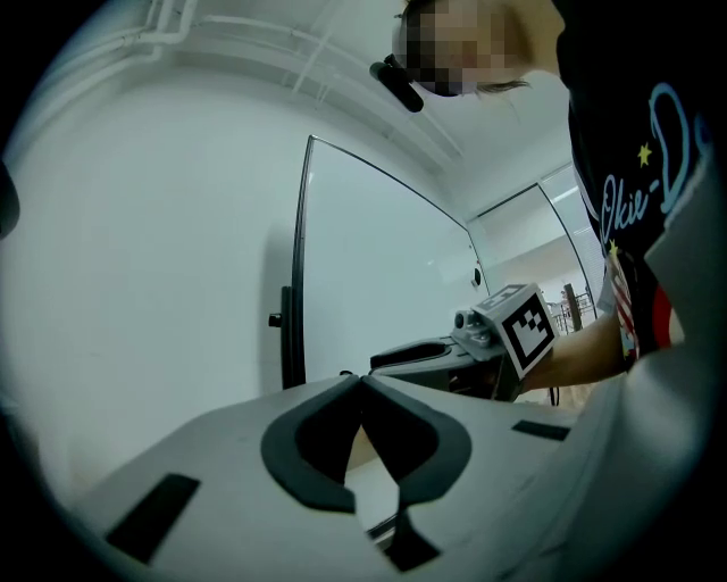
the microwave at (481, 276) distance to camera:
Microwave not found.
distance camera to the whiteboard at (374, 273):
0.423 m.
